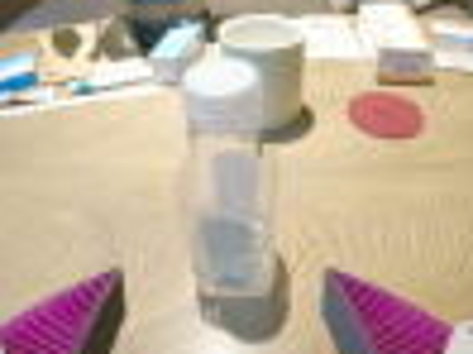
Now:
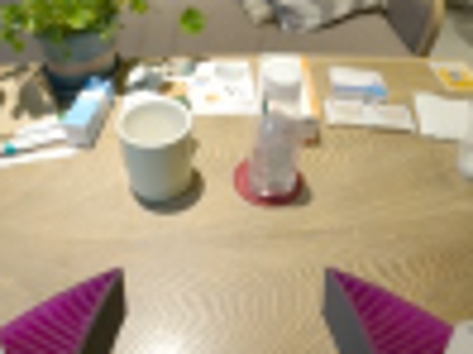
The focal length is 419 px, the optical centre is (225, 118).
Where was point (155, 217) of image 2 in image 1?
[262, 145]
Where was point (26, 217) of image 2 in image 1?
[100, 150]
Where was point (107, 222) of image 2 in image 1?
[201, 153]
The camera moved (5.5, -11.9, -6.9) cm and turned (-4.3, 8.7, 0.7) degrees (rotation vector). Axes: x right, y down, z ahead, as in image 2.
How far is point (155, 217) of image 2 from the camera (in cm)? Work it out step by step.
Same point in image 1: (262, 145)
Lens distortion: small
Without the rotation = (262, 145) rotated by (4.3, -8.7, -0.7) degrees = (198, 113)
Parallax in y = 113 - 217 = -104 px
Pixels from centre = 113 - 118 = -5 px
Depth = (focal length × move down - pixels from centre × move ahead) / parallax = (419 × (-11.9) - (-5) × (-6.9)) / (-104) = (-4986.1 - 34.5) / (-104) = -5020.6 / (-104) = 48.3 cm
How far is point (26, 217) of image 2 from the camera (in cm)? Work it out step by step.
Same point in image 1: (100, 150)
Lens distortion: too large to triangulate
Depth ≈ 46.9 cm
